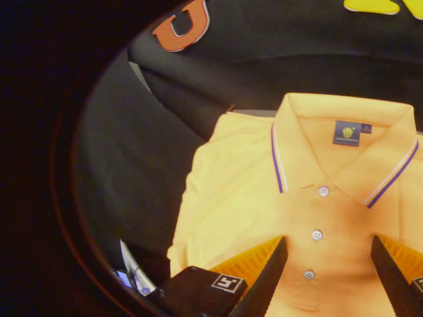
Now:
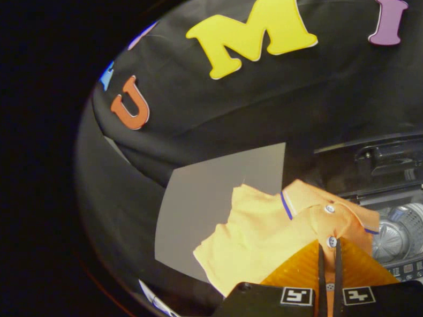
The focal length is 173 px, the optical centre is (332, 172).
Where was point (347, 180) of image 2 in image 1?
out of view
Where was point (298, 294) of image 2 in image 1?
on the gripper
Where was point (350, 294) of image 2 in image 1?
on the gripper
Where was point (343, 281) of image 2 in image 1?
on the gripper
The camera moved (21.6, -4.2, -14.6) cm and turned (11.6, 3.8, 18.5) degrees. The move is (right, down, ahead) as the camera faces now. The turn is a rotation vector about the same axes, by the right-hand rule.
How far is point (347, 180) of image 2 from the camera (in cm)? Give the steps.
Same point in image 1: out of view, so can't triangulate
Depth ≈ 40.4 cm
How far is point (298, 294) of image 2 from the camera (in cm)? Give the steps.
Same point in image 1: it moves with the camera, so can't triangulate
Depth ≈ 5.6 cm
